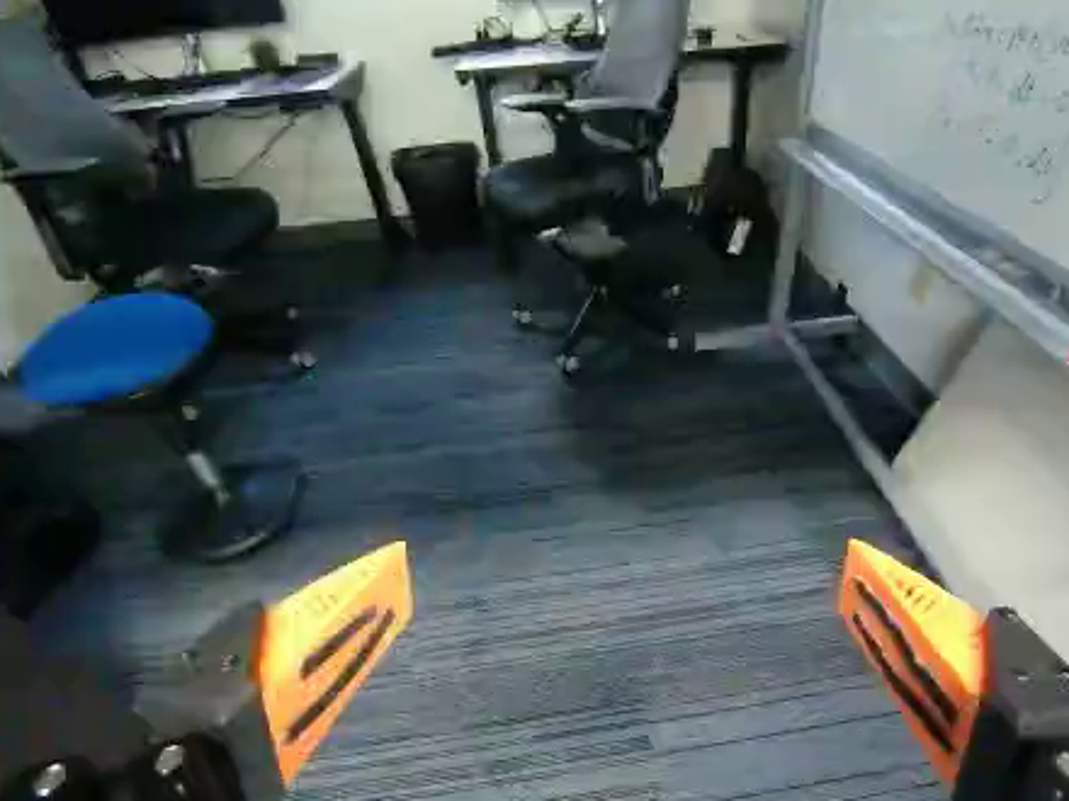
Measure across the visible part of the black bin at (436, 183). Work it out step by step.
True size ≈ 44.8 cm
Edges: (435, 144), (439, 248)
Size in pixels = √((439 - 435)² + (248 - 144)²) = 104 px
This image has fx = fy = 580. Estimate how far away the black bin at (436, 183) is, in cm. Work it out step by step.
Depth = focal length · true size / size in pixels = 580 · 44.8 / 104 = 249.8 cm
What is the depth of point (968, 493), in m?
1.195
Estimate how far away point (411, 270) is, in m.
2.578
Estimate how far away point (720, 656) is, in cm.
114.0
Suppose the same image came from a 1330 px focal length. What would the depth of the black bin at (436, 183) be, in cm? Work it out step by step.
Depth = focal length · true size / size in pixels = 1330 · 44.8 / 104 = 572.9 cm
